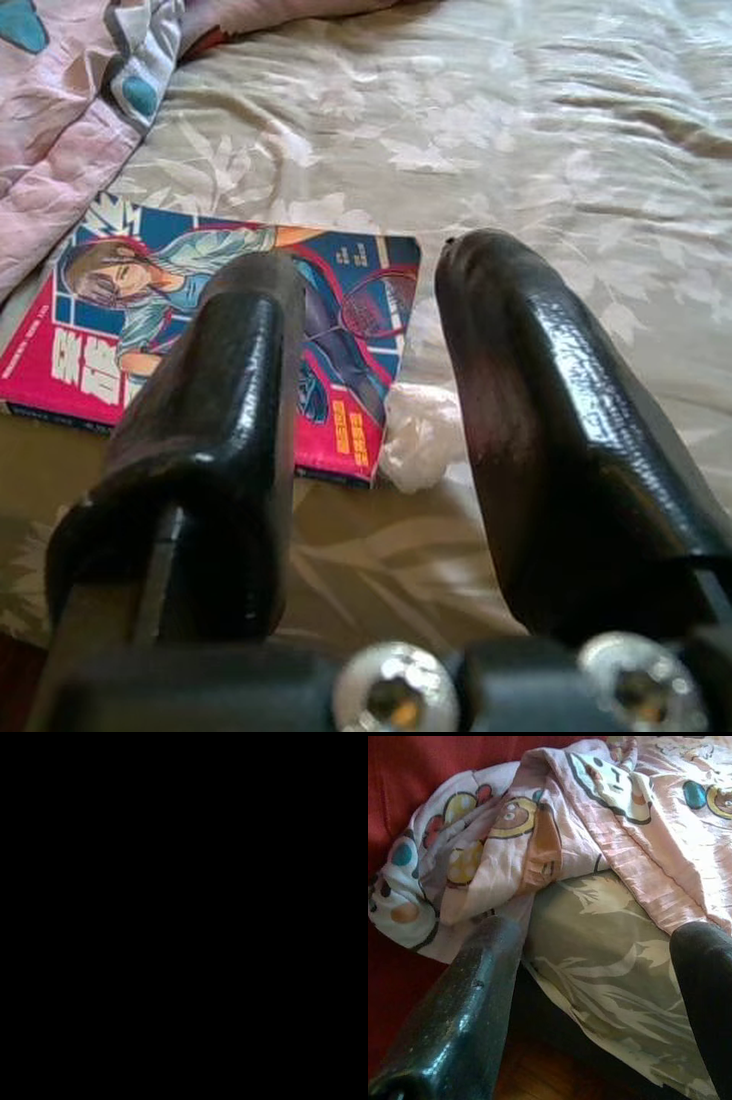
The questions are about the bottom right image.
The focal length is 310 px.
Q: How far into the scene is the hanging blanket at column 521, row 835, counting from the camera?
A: Approx. 35.1 centimeters.
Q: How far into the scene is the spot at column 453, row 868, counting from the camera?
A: Approx. 36.9 centimeters.
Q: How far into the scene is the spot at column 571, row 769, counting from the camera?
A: Approx. 40.6 centimeters.
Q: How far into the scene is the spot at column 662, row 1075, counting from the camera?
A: Approx. 44.4 centimeters.
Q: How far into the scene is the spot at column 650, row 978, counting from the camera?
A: Approx. 35.3 centimeters.
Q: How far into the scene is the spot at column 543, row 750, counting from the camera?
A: Approx. 40.2 centimeters.
